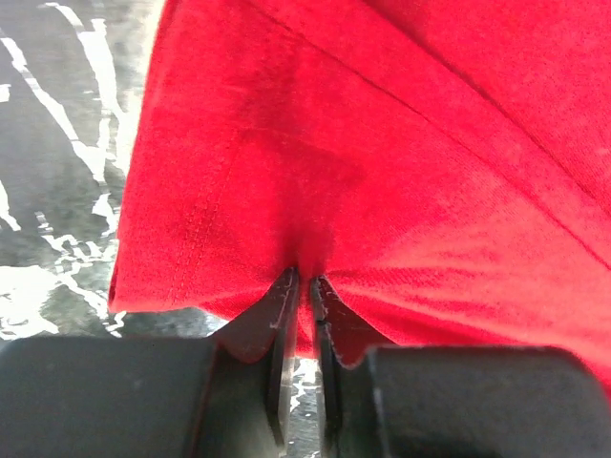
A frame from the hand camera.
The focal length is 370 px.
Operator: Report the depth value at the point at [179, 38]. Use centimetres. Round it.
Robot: 10 centimetres.
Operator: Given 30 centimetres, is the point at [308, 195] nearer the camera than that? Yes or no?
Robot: Yes.
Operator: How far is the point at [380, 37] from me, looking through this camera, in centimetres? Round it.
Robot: 10 centimetres.
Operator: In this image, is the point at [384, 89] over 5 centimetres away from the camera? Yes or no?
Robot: Yes.
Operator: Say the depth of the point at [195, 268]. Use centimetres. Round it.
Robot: 14 centimetres.
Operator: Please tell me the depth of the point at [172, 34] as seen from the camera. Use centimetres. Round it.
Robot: 10 centimetres.
